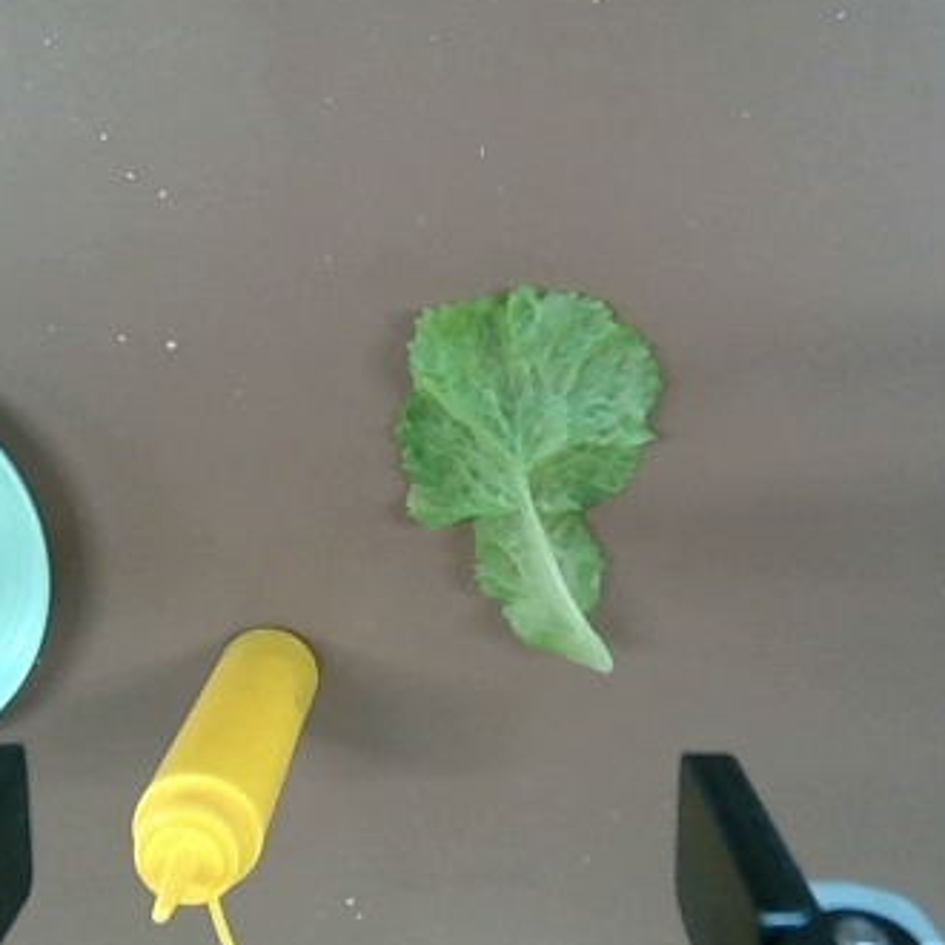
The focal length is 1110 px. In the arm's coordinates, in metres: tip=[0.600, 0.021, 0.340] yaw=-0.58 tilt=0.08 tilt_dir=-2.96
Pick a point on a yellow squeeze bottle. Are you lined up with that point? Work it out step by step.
Yellow squeeze bottle: pixel (210, 800)
Spot straight below the gripper: (444, 388)
Offset right in the picture: about -0.079 m
Offset up in the picture: about -0.124 m
Picture right, in the arm's axes = (cos(yaw), sin(yaw)) = (cos(-0.58), sin(-0.58)) = (0.836, -0.548)
Picture up, in the arm's axes = (-sin(yaw), cos(yaw)) = (0.548, 0.836)
Move = offset right * picture right + offset up * picture up = -0.079 * (0.836, -0.548) + (-0.124) * (0.548, 0.836) = (-0.134, -0.060) m
Target = tip + move = (0.600, 0.021) + (-0.134, -0.060) = (0.466, -0.039) m
Length of the move = sqrt((-0.134)^2 + (-0.060)^2) = 0.147 m
Lined up (within 0.02 m)? 0.147 >= 0.02, so no
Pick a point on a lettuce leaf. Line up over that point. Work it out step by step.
Lettuce leaf: pixel (534, 390)
Spot straight below the gripper: (444, 388)
Offset right in the picture: about 0.039 m
Offset up in the picture: about -0.001 m
Picture right, in the arm's axes = (cos(yaw), sin(yaw)) = (cos(-0.58), sin(-0.58)) = (0.836, -0.548)
Picture up, in the arm's axes = (-sin(yaw), cos(yaw)) = (0.548, 0.836)
Move = offset right * picture right + offset up * picture up = 0.039 * (0.836, -0.548) + (-0.001) * (0.548, 0.836) = (0.032, -0.022) m
Target = tip + move = (0.600, 0.021) + (0.032, -0.022) = (0.632, -0.001) m
Length of the move = sqrt(0.032^2 + (-0.022)^2) = 0.039 m
Lined up already (within 0.02 m)? 0.039 >= 0.02, so no
